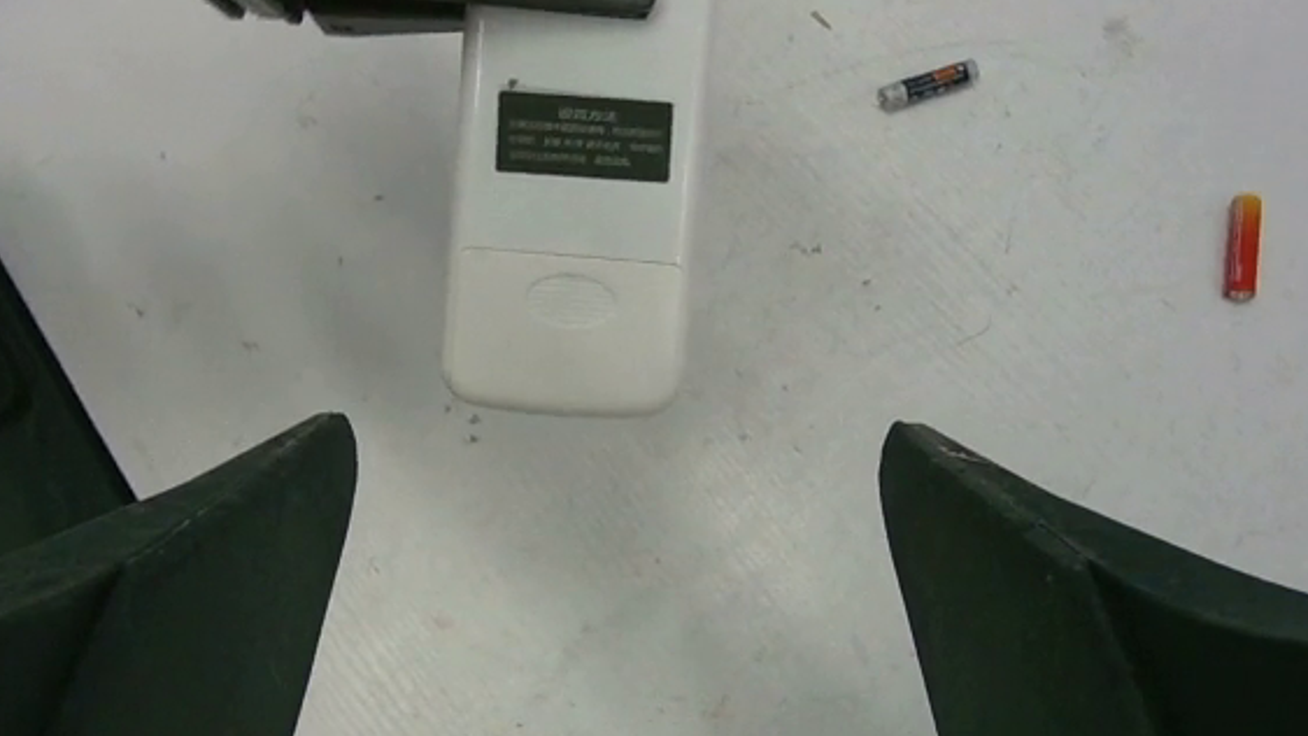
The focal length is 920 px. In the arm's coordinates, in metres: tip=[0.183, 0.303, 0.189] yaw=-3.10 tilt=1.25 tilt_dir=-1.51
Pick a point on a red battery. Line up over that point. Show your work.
Red battery: pixel (1246, 215)
Where the gripper would land: (652, 582)
Offset right in the picture ≈ 0.235 m
Offset up in the picture ≈ 0.135 m
Picture right, in the arm's axes = (cos(yaw), sin(yaw)) = (cos(-3.10), sin(-3.10)) = (-0.999, -0.042)
Picture up, in the arm's axes = (-sin(yaw), cos(yaw)) = (0.042, -0.999)
Move = offset right · picture right + offset up · picture up = 0.235 · (-0.999, -0.042) + 0.135 · (0.042, -0.999) = (-0.229, -0.145) m
Target = tip + move = (0.183, 0.303) + (-0.229, -0.145) = (-0.046, 0.158) m
Length of the move = √((-0.229)² + (-0.145)²) = 0.271 m
Lined up before the move (within 0.02 m)? 0.271 ≥ 0.02, so no
